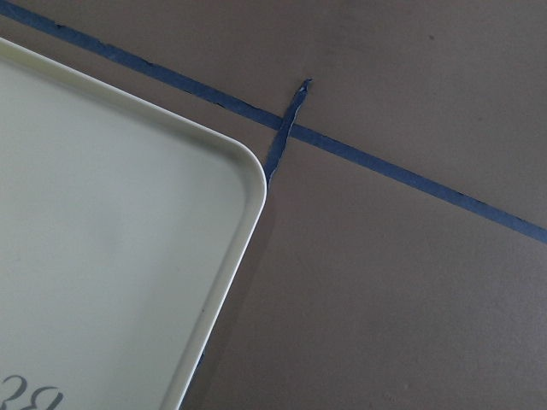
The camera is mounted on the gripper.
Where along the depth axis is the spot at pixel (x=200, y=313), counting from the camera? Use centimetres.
25.2

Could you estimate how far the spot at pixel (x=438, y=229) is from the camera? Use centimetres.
28.6

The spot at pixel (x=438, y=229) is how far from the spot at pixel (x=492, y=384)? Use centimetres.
11.5

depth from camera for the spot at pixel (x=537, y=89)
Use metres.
0.311

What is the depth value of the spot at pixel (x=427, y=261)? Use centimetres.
28.2

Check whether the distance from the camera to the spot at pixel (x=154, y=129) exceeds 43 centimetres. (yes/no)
no

